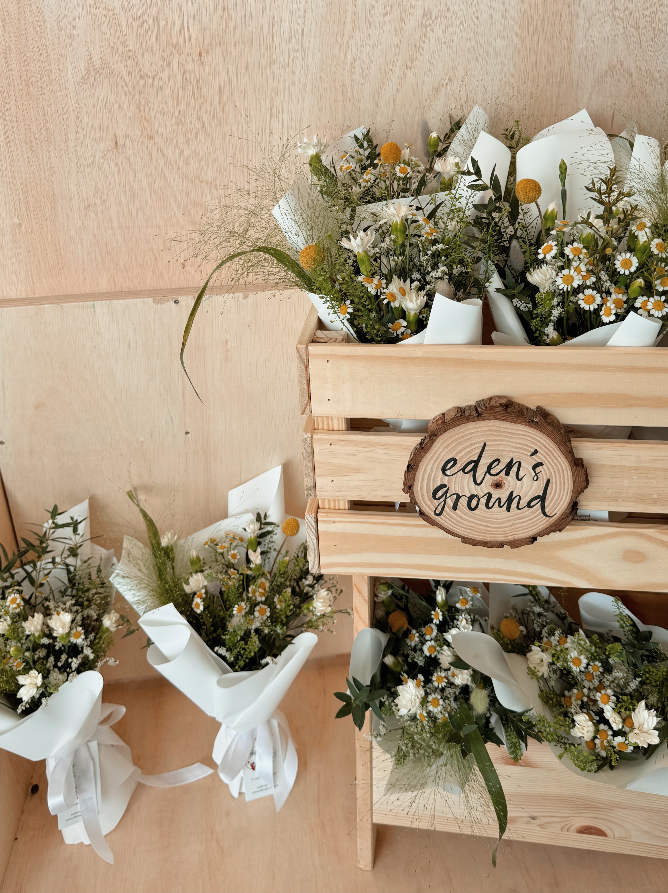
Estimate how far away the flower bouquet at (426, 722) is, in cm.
88.1
